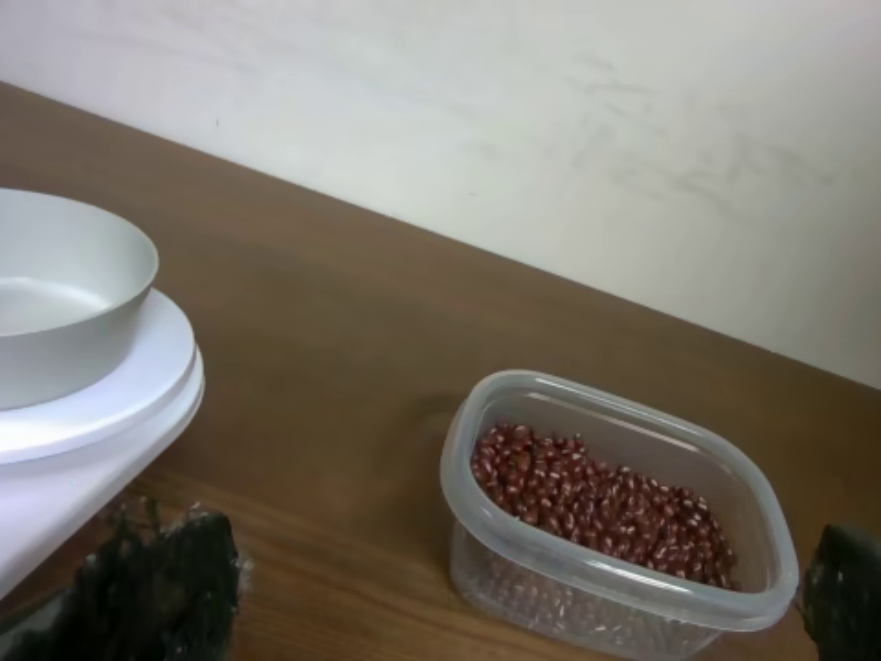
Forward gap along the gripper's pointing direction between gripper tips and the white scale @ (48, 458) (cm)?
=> The white scale @ (48, 458) is 12.3 cm ahead.
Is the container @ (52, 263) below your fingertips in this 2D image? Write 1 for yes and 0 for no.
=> 0.
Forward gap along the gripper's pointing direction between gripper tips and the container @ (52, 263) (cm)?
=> The container @ (52, 263) is 20.6 cm ahead.
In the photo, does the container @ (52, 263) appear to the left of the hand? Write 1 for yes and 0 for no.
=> 1
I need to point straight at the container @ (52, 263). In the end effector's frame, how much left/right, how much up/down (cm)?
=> Shift 23.9 cm left and 2.1 cm down.
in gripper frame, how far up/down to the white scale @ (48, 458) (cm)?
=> Go 7.6 cm down.
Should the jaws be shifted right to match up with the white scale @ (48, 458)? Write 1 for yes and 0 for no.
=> 0
